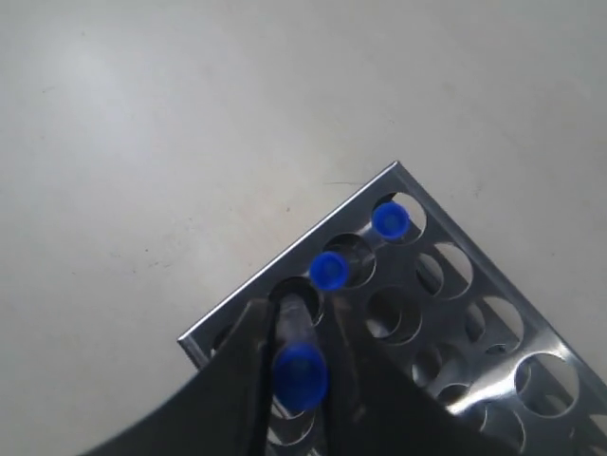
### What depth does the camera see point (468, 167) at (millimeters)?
274 mm

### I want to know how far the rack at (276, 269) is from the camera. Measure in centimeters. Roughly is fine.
17 cm

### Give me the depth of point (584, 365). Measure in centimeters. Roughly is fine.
17 cm

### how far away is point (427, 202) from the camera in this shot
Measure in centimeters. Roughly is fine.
18 cm

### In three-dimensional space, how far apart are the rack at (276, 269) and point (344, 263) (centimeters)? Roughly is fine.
4 cm

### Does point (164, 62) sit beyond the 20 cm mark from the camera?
Yes

